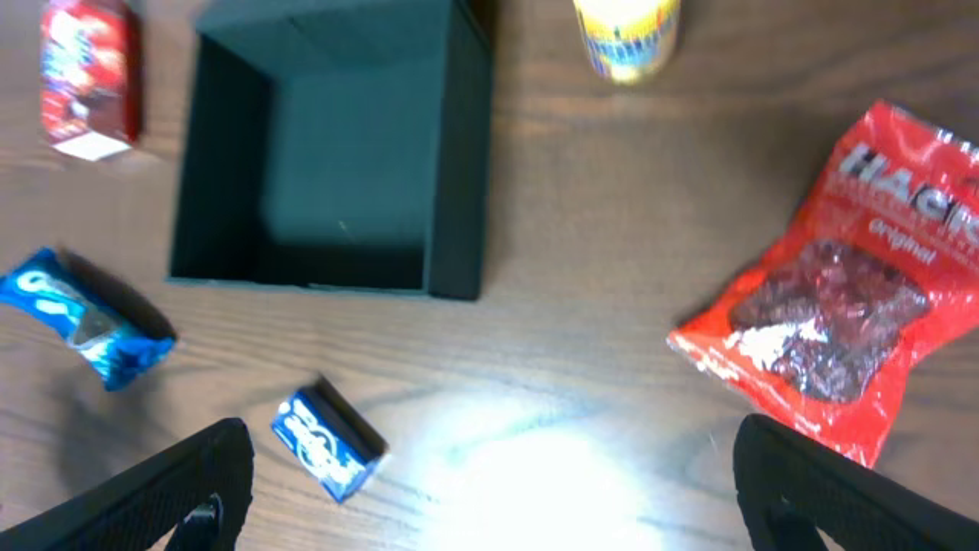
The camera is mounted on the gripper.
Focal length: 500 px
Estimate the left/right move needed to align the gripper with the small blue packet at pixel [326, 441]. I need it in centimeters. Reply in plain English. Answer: The left/right gap between the gripper fingers and the small blue packet at pixel [326, 441] measures 11.0 cm to the left.
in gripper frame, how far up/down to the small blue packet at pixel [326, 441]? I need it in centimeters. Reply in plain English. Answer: The gripper's vertical error to the small blue packet at pixel [326, 441], expressed in its own frame, is 17.6 cm down.
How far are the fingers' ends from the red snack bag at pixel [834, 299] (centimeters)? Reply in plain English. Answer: Measured at the fingertips, my distance to the red snack bag at pixel [834, 299] is 23.6 cm.
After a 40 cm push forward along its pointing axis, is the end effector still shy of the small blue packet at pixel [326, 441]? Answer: nope
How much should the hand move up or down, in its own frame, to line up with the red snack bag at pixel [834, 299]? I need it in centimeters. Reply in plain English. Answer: In the gripper frame, the vertical correction needed to align with the red snack bag at pixel [834, 299] is 4.4 cm down.
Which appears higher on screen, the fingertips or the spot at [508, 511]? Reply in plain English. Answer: The fingertips are higher in the camera image.
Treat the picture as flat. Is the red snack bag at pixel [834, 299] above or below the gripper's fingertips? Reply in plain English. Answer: The red snack bag at pixel [834, 299] appears above the gripper's fingertips in the picture.
